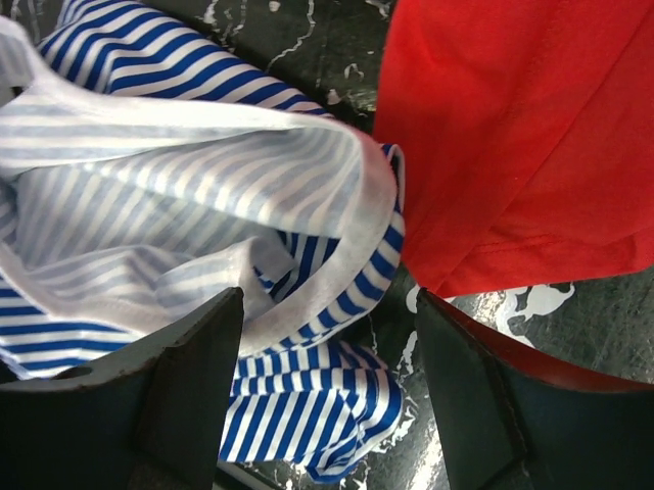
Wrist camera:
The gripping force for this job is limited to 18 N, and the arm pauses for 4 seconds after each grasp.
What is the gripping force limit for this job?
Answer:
18 N
At what distance from the camera does the red garment @ (521,134) appear (cm)?
Answer:
~13.5 cm.
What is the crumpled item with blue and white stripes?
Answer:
A striped garment
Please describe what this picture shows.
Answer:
A crumpled blue and white striped garment and a red piece of fabric lie on a dark, speckled surface with white markings, with two black gripper fingers visible at the bottom.
How far does point (371,205) lie from the point of view of this shot (cm)?
Answer:
~12.9 cm.
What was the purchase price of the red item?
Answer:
The purchase price cannot be determined from the photo.
